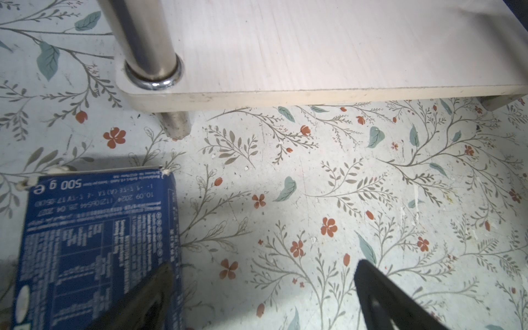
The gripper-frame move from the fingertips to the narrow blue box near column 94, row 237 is 3.6 inches to the left, 0.4 inches up and 0.4 inches forward.
